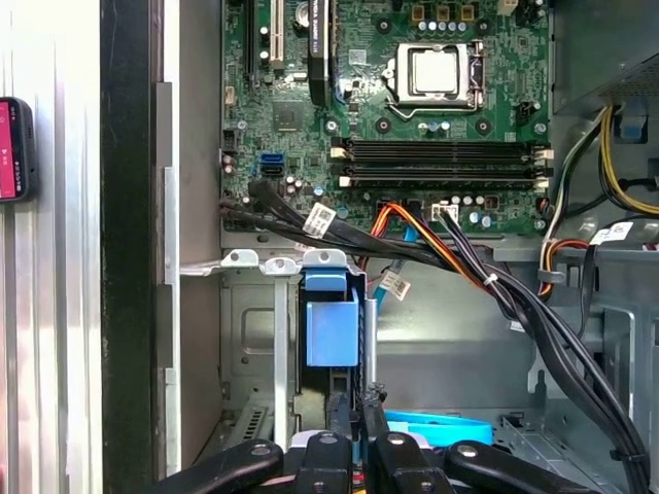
> Could you tell me how far apart the disk at (x=332, y=319) and the motherboard at (x=412, y=102) really are in inches? Tell me briefly.
roughly 7.9 in
> which one is more distant the spot at (x=573, y=267) or the disk at (x=332, y=319)
Answer in a sentence.
The spot at (x=573, y=267) is further away.
> camera distance: the spot at (x=124, y=292) less than the motherboard at (x=412, y=102)? Write 1 for yes and 0 for no.
1
